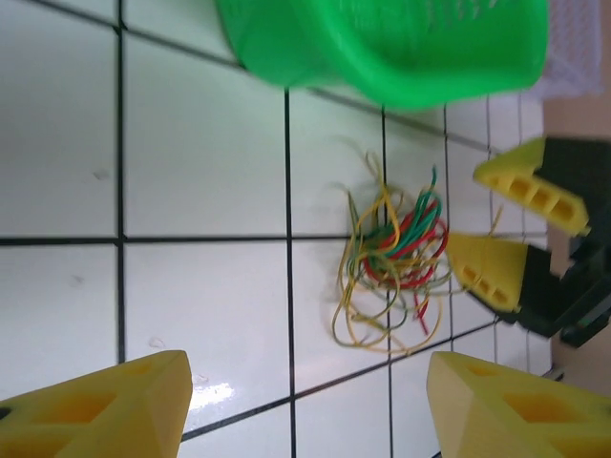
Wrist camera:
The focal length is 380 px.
Operator: Looking at this image, is the green basket at <410, 52> placed to the right or the left of the white basket at <571, 72>?
Robot: left
Operator: The gripper should steer clear of the green basket at <410, 52>. Does that mean moving down or up in the image?
Robot: down
Operator: Determine whether a 0.5 m forward translation of the gripper leaves the fingertips short of the point level with the green basket at <410, 52>. (Y/N)
Robot: N
